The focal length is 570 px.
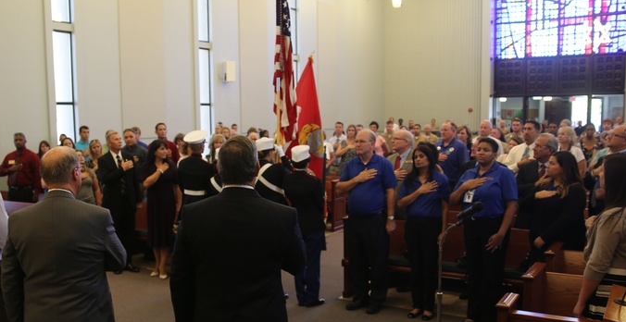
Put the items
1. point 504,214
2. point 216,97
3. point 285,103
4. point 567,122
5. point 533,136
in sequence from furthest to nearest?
point 216,97
point 567,122
point 533,136
point 285,103
point 504,214

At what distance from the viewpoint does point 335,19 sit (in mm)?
16567

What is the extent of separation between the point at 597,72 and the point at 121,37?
1267 cm

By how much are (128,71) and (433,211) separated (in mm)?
7422

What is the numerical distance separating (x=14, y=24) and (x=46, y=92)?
1169 millimetres

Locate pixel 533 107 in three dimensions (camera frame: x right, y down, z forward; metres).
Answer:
(6.40, -1.56, 17.33)

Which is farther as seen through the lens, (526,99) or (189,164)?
(526,99)

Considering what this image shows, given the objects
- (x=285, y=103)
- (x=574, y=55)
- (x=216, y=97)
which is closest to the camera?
(x=285, y=103)

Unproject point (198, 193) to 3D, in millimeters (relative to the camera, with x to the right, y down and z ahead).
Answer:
(-1105, 316, 5375)

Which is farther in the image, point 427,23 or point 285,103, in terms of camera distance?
point 427,23

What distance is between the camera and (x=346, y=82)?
17323 millimetres

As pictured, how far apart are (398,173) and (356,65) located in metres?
12.9

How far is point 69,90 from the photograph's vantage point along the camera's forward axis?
31.5 feet

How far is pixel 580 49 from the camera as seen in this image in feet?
53.7

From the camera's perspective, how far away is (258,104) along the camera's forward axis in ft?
45.1

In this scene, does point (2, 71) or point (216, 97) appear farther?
point (216, 97)

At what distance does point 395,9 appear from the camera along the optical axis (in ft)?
62.7

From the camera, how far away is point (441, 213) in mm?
4911

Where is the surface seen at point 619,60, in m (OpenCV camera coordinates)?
(8.04, -2.65, 15.86)

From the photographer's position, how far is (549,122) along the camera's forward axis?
52.9 feet

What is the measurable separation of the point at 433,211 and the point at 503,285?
2.77 feet

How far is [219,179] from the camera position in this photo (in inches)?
211

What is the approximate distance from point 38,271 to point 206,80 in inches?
414
